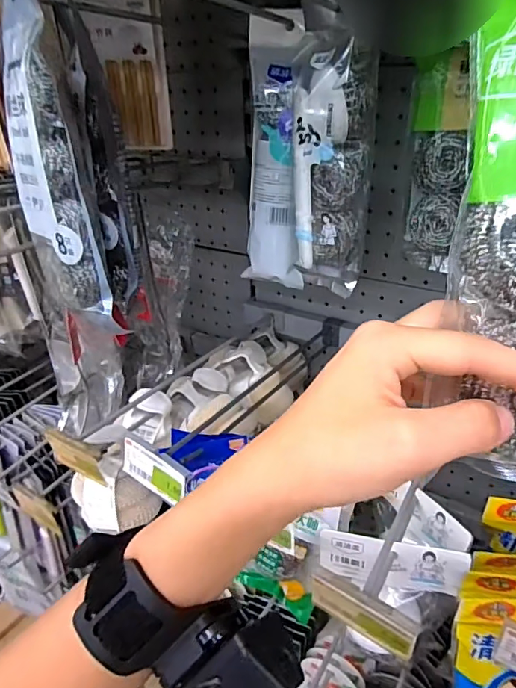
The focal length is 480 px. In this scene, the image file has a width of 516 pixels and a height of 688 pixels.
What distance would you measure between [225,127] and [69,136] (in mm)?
424

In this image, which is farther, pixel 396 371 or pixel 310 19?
pixel 310 19

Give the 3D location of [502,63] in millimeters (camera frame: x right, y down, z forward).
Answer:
(86, -99, 164)

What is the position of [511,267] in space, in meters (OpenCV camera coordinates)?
(0.094, -0.028, 0.173)

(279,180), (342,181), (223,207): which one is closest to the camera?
(342,181)

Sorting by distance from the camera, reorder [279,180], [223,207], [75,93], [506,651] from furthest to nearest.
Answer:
1. [223,207]
2. [279,180]
3. [75,93]
4. [506,651]

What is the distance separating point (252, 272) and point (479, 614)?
1.365 ft

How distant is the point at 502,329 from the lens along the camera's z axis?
0.181 m

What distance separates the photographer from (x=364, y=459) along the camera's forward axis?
167 mm

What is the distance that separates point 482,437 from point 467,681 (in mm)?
326

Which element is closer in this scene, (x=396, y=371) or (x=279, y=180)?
(x=396, y=371)

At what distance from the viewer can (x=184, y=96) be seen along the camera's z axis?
0.746 m

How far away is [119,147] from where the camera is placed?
42.1 centimetres

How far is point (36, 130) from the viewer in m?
0.366

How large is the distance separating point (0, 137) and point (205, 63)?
0.394m

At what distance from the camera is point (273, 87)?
19.51 inches

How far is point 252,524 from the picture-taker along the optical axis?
7.28 inches

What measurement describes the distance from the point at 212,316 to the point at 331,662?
1.940ft

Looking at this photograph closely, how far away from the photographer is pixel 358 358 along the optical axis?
18.1cm

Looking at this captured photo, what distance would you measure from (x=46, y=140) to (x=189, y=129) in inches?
17.47

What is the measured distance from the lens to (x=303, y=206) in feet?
1.562

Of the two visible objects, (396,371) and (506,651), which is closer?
(396,371)

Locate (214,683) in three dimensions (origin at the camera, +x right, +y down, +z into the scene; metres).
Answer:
(-0.017, 0.137, 0.194)
